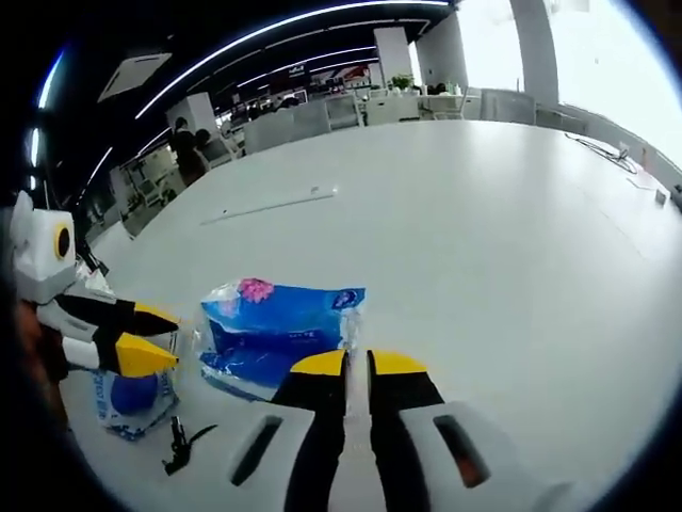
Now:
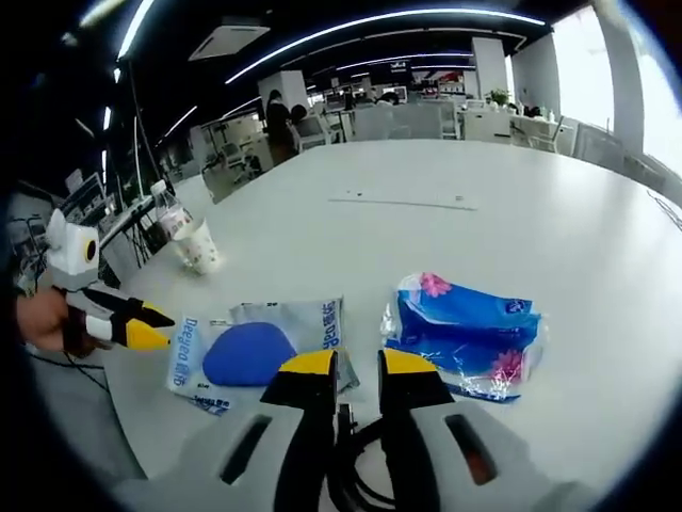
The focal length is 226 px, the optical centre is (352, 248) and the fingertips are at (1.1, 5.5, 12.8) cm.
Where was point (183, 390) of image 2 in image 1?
[105, 423]
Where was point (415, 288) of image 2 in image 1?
[230, 297]
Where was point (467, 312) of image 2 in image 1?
[283, 314]
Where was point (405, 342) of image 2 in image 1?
[224, 355]
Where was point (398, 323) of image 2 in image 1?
[209, 337]
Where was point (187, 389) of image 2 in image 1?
[107, 421]
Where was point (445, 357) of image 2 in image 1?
[245, 367]
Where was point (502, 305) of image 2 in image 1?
[330, 300]
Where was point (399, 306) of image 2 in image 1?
[208, 319]
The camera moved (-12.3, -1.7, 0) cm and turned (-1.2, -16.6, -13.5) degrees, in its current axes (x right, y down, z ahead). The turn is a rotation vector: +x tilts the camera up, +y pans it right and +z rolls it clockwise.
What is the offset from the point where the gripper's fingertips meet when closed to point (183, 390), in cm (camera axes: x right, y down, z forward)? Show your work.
Same point in image 1: (105, 423)
Lens distortion: too large to triangulate
Depth ~ 15.4 cm
Right of the camera ~ -18.3 cm
Down from the camera ~ 15.4 cm
Offset = (right, down, depth) - fingertips = (-18.3, 15.4, 15.4) - (1.1, 5.5, 12.8) = (-19.4, 9.9, 2.6) cm
Is that point where the fingertips would close? no
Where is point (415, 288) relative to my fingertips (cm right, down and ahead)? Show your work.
Same point in image 1: (230, 297)
Lens distortion: too large to triangulate
Depth ~ 20.8 cm
Right of the camera ~ 6.0 cm
Down from the camera ~ 3.8 cm
Offset = (right, down, depth) - fingertips = (6.0, 3.8, 20.8) - (1.1, 5.5, 12.8) = (4.9, -1.7, 8.0) cm
Is that point where the fingertips would close? no
